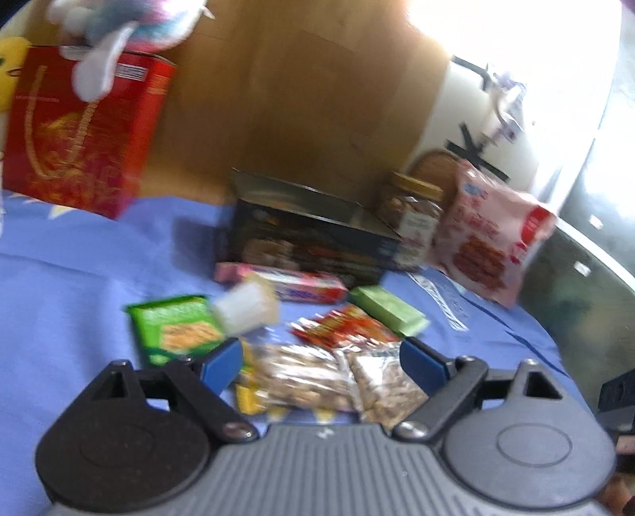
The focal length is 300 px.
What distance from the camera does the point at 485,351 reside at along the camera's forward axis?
0.341 meters

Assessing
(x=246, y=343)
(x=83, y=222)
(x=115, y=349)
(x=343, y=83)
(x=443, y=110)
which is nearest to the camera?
(x=115, y=349)

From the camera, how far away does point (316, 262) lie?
1.018ft

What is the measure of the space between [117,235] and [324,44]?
36.8 cm

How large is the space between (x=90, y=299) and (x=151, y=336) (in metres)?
0.071

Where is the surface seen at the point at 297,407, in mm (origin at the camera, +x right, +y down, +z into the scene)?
(-19, 91, 184)

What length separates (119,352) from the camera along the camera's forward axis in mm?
154

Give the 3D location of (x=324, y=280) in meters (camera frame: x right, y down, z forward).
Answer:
(-0.002, 0.008, 0.309)

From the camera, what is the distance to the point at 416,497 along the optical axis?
0.040 meters

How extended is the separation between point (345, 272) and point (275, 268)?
8.3 centimetres

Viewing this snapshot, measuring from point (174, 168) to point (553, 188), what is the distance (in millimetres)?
819

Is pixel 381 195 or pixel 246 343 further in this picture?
pixel 381 195

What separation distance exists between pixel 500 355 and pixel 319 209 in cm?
33.0

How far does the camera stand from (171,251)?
267 millimetres

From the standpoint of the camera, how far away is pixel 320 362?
0.208 meters

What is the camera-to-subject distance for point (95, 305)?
0.561 feet

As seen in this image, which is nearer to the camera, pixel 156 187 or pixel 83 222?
pixel 83 222

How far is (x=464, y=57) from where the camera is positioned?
0.387 metres

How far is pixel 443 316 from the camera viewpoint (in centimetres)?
36.8

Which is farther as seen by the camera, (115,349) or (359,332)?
(359,332)

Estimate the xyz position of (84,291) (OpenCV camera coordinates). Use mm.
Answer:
(-189, 15, 174)

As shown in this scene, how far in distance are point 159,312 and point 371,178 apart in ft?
1.319

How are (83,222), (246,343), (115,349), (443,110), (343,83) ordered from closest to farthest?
(115,349) → (246,343) → (83,222) → (343,83) → (443,110)
